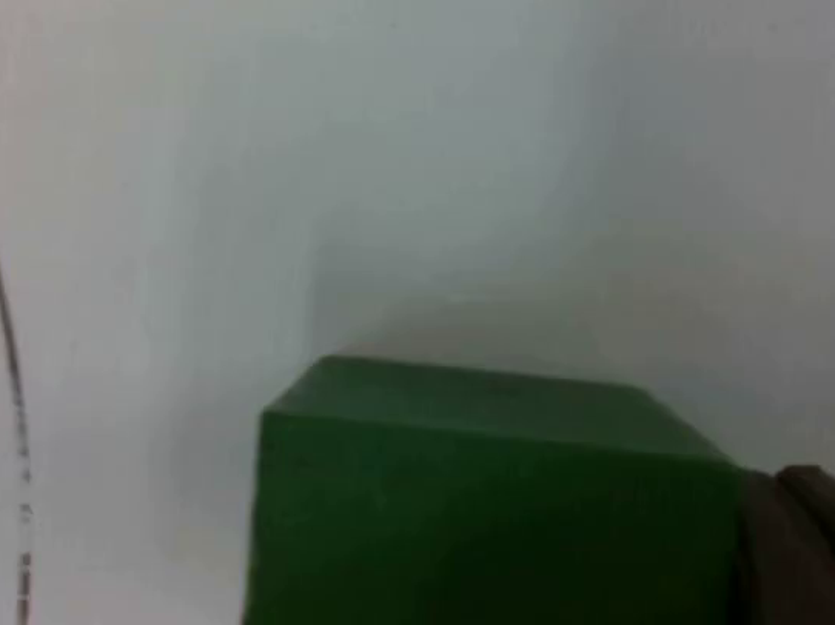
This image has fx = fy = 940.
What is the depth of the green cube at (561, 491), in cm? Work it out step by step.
Actual size ≈ 5.1 cm
Endpoints: (256, 491), (738, 491)
Size in the image = 738 - 256 = 482 px
Distance from the camera = focal length × actual size / size in the image = 940 × 5.1 / 482 = 9.9 cm
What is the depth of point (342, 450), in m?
0.101
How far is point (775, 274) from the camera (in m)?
0.147
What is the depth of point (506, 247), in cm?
14.9
